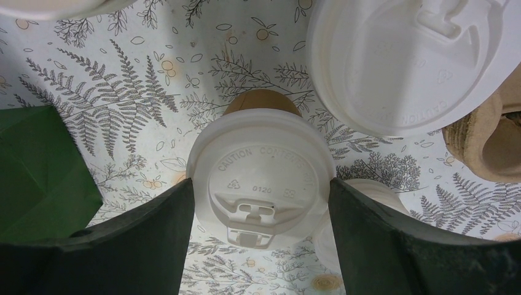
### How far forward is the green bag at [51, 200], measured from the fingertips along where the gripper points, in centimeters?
Around 2.3 cm.

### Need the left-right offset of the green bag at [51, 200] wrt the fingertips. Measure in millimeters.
Left 170 mm.

